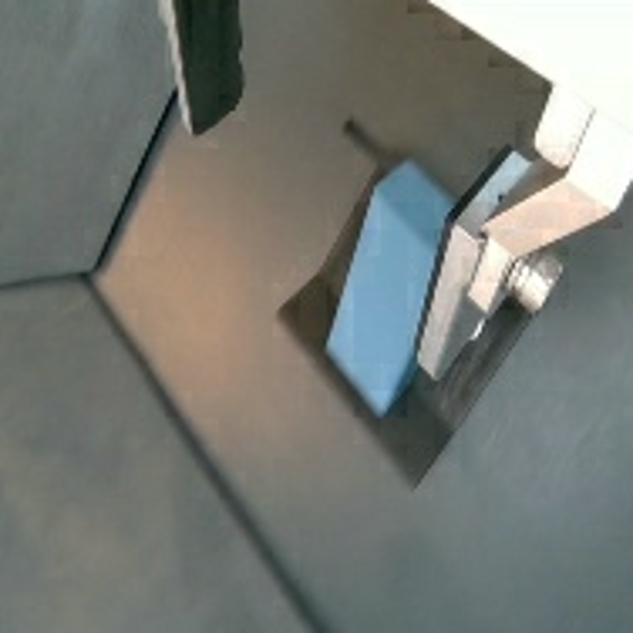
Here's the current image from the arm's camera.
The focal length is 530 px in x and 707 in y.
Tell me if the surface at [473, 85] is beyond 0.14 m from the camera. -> Yes
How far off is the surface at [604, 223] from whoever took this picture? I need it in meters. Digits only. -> 0.300
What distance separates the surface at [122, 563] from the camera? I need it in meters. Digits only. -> 0.369
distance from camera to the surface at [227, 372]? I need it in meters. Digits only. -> 0.405
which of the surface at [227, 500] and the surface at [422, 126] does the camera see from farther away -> surface at [227, 500]
